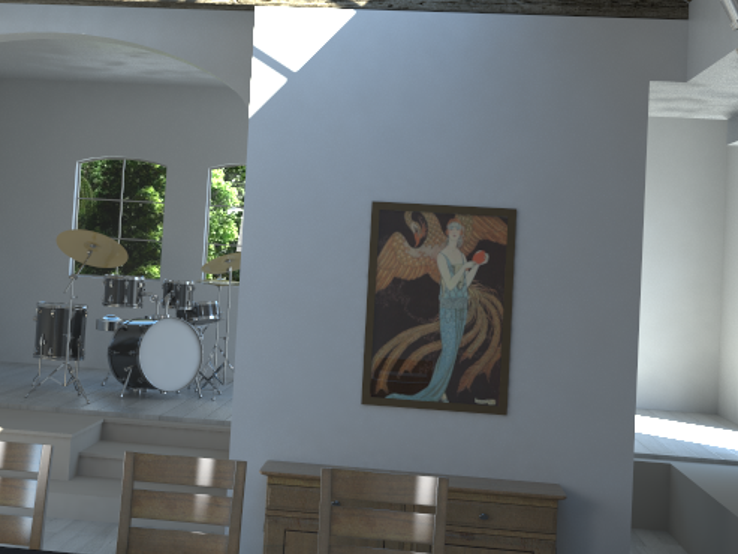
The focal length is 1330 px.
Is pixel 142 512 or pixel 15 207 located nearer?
pixel 142 512

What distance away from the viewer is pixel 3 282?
13504 mm

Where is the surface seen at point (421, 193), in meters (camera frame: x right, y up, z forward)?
(0.27, 0.43, 6.92)

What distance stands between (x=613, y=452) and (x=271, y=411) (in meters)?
1.73

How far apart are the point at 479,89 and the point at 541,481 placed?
2.01m

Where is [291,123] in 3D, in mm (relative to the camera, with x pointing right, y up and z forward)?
(-407, 805, 6934)

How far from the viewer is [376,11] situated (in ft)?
22.7

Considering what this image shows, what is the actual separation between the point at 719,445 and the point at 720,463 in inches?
33.6

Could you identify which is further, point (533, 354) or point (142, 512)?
point (533, 354)

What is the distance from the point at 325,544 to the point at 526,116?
2.83m

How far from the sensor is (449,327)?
691cm

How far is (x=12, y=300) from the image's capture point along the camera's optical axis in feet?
44.3

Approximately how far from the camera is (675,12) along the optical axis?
6.87 meters

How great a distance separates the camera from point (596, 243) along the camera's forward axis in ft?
22.6

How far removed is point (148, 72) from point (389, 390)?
21.3ft

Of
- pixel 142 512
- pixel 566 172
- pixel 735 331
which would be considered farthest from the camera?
pixel 735 331

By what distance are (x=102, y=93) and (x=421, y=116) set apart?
727cm

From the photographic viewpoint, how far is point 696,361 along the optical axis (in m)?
13.3

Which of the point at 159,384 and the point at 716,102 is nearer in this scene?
the point at 716,102

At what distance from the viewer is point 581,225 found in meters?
6.89

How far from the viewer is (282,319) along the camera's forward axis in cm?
695

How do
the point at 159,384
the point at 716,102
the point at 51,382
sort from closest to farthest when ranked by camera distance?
the point at 716,102, the point at 159,384, the point at 51,382

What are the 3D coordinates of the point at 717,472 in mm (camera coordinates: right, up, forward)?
(2361, -1320, 9497)
